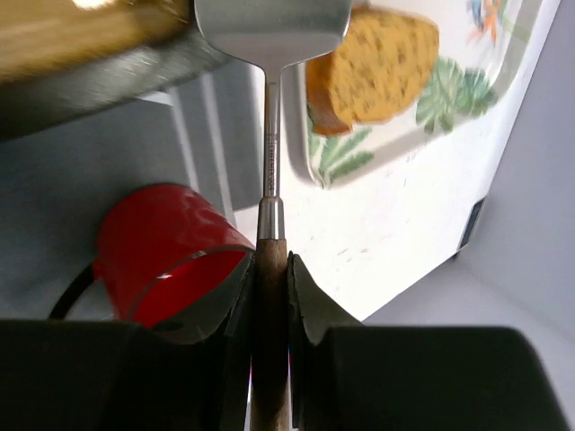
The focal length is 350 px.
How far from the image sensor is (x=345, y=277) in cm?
45.1

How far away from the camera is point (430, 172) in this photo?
17.28 inches

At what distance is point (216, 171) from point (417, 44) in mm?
179

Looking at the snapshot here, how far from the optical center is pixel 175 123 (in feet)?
0.705

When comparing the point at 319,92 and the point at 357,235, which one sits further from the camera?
the point at 357,235

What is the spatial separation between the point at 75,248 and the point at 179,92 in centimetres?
11.7

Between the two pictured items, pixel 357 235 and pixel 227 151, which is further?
pixel 357 235

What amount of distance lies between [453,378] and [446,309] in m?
0.676

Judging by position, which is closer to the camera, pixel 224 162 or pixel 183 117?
pixel 183 117

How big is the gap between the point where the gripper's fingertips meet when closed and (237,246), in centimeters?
4.4

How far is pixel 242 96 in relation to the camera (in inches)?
9.07

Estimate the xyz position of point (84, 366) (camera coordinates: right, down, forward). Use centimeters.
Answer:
(-1.8, 1.3, 3.1)

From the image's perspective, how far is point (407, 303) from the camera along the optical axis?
645 millimetres

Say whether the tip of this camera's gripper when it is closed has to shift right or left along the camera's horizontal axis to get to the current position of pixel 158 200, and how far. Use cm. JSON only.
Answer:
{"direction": "left", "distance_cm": 7.2}

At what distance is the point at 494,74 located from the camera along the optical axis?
400 mm

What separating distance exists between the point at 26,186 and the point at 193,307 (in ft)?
0.518

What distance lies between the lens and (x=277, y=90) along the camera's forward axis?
12.8 centimetres

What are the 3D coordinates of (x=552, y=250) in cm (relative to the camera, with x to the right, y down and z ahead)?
(41.0, 4.7, 54.0)

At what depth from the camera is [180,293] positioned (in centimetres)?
25.4

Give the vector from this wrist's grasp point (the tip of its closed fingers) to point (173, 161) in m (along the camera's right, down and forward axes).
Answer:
(-0.067, -0.055, 0.078)

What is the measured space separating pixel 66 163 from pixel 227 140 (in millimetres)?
98

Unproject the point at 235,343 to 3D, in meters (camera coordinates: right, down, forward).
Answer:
(-0.012, 0.027, 0.079)

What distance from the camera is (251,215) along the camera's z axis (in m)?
0.285

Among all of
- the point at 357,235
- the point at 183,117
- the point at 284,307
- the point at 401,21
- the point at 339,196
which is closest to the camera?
the point at 284,307

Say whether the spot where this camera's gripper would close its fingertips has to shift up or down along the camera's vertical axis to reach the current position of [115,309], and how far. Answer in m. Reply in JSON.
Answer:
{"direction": "down", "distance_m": 0.032}

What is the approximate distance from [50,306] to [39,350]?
24.2 centimetres

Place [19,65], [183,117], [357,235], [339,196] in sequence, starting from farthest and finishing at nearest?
[357,235]
[339,196]
[183,117]
[19,65]
